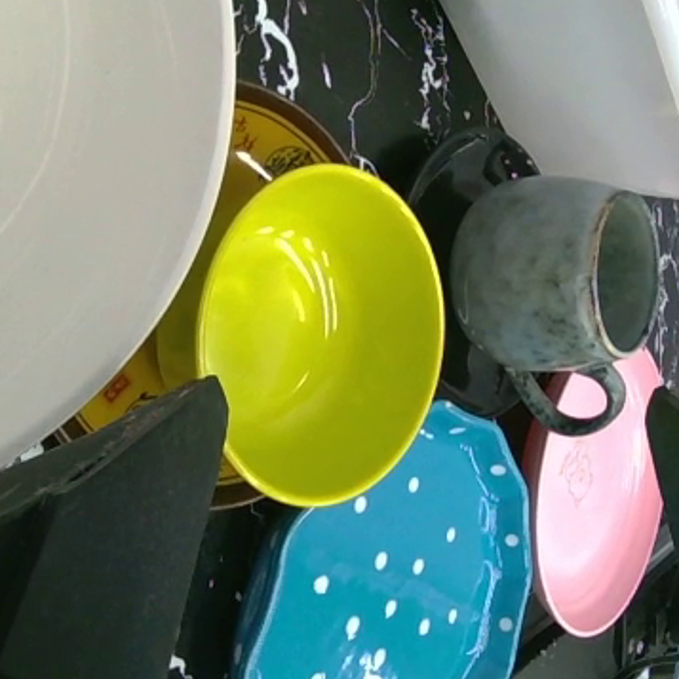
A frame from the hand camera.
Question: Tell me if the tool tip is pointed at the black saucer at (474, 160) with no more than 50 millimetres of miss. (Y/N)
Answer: N

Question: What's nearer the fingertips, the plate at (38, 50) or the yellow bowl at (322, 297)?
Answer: The plate

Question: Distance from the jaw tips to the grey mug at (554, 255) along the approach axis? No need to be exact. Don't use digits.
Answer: One hundred forty-two millimetres

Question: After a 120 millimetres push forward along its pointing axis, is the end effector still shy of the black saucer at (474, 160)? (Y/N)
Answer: Y

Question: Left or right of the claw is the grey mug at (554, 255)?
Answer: Right

